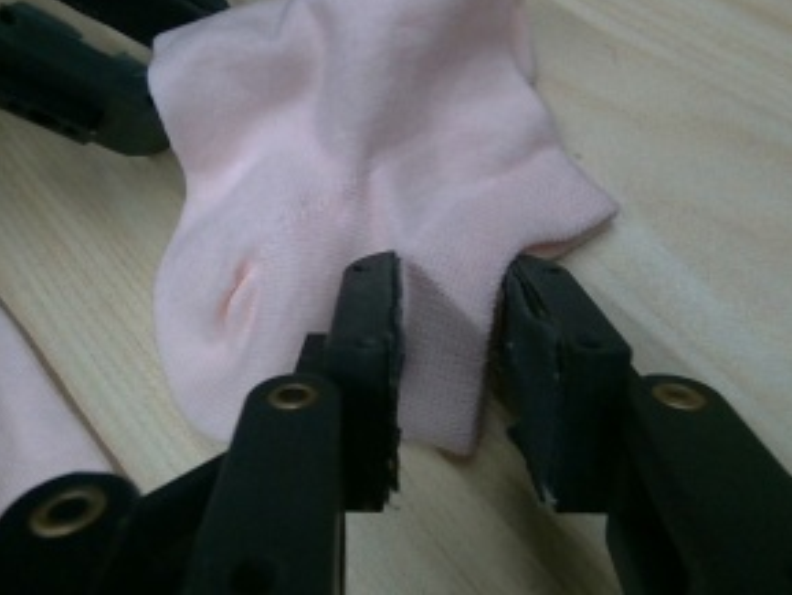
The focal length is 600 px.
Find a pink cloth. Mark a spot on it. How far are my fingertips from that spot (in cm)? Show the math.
Where the fingertips would meet: at (445, 311), depth ≈ 11.2 cm
Pink cloth: at (363, 132), depth ≈ 9.4 cm
Ahead = object depth - fingertip depth = 9.4 - 11.2 = -1.8 cm
Right of the fingertips ≈ -1.4 cm
Down from the fingertips ≈ -2.9 cm
Total distance = sqrt(ahead^2 + right^2 + down^2) = sqrt((-1.8)^2 + (-1.4)^2 + (-2.9)^2) = 3.7 cm
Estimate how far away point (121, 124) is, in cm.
12.6
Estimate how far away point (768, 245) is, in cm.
11.1
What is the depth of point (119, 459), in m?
0.119
